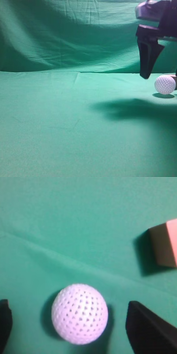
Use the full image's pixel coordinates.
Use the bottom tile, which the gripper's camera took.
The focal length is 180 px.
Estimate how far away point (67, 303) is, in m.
0.126
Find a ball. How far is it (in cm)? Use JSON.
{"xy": [79, 313], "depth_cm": 12.2}
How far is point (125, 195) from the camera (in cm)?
16.2
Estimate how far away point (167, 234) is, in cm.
12.7
